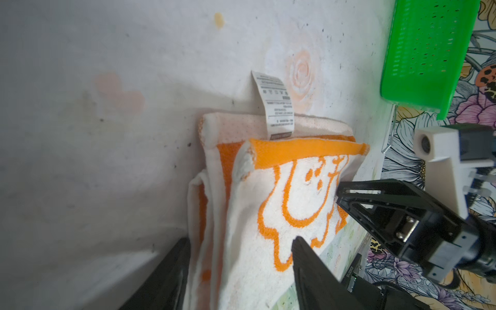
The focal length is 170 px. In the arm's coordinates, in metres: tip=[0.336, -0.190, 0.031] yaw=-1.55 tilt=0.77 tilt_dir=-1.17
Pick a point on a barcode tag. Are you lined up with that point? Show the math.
Barcode tag: at (279, 113)
Going straight down, the gripper lands at: (239, 249)
Offset right in the picture ≈ 0.039 m
Offset up in the picture ≈ 0.067 m
Picture right, in the arm's axes = (cos(yaw), sin(yaw)) = (cos(-1.55), sin(-1.55)) = (0.021, -1.000)
Picture up, in the arm's axes = (-sin(yaw), cos(yaw)) = (1.000, 0.021)
Move = offset right × picture right + offset up × picture up = 0.039 × (0.021, -1.000) + 0.067 × (1.000, 0.021) = (0.068, -0.038) m
Target = tip + move = (0.336, -0.190) + (0.068, -0.038) = (0.404, -0.228) m
Distance to move = √(0.068² + (-0.038)²) = 0.078 m
Lined up (within 0.02 m)? 0.078 ≥ 0.02, so no
